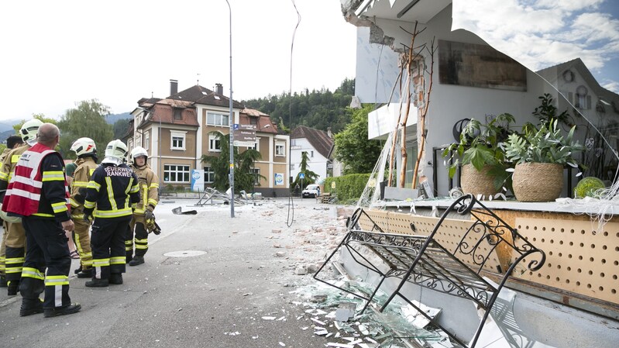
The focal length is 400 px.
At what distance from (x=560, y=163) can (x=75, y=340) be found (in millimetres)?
4342

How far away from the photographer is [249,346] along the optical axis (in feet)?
10.7

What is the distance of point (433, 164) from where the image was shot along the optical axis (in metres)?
7.00

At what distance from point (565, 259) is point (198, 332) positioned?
2.98m

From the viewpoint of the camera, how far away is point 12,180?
4.25m

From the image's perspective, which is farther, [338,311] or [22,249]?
[22,249]

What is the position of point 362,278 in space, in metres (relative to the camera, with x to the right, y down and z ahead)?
(0.69, 1.35, 5.15)

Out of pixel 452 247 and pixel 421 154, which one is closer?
pixel 452 247

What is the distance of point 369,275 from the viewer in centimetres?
503

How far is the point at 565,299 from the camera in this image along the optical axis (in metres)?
2.56

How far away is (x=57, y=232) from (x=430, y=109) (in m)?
5.70

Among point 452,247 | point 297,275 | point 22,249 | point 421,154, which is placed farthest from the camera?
point 421,154

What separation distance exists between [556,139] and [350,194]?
2376 centimetres

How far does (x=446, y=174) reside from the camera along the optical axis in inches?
278

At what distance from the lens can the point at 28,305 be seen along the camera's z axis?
411cm

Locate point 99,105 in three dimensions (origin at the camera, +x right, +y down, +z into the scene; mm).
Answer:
(-27679, -8986, 52851)

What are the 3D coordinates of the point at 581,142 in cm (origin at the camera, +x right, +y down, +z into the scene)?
(349, -41, 513)

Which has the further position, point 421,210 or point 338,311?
point 421,210

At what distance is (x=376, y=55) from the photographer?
8.67 meters

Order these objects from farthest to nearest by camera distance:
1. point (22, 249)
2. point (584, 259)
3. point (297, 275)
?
point (297, 275)
point (22, 249)
point (584, 259)

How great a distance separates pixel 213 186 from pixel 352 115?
1459cm

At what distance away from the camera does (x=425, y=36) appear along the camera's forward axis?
7.17 meters

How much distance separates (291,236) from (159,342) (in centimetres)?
711
